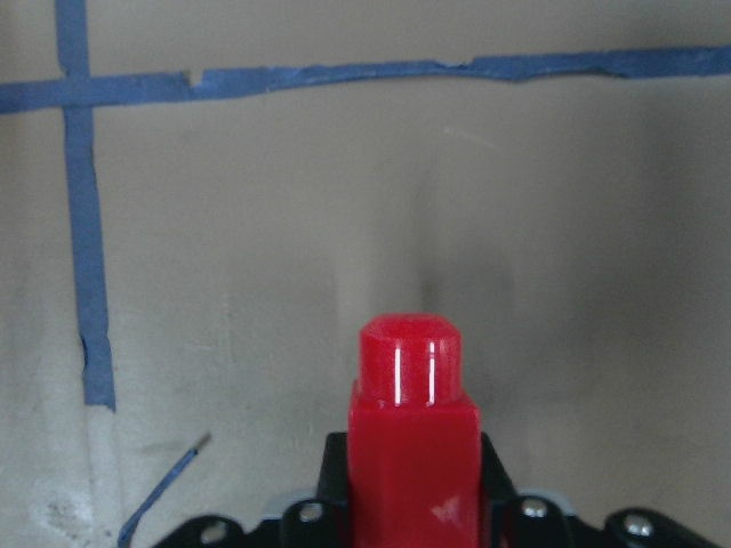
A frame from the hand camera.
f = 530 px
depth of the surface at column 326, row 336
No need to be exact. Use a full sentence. The distance from the camera to the surface at column 326, row 336 is 18 cm.
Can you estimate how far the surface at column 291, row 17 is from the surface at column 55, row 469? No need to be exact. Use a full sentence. Going straight from the surface at column 55, row 469 to the surface at column 291, row 17 covers 17 cm.
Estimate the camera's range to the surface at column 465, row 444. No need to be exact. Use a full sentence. The surface at column 465, row 444 is at a depth of 12 cm.
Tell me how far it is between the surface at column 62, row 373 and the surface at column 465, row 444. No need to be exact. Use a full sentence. The distance of the surface at column 62, row 373 from the surface at column 465, row 444 is about 14 cm.
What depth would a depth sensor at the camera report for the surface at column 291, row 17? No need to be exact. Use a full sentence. From the viewpoint of this photo, the surface at column 291, row 17 is 18 cm away.
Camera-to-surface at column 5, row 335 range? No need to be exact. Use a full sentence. Seen from the camera, the surface at column 5, row 335 lies at a depth of 18 cm.
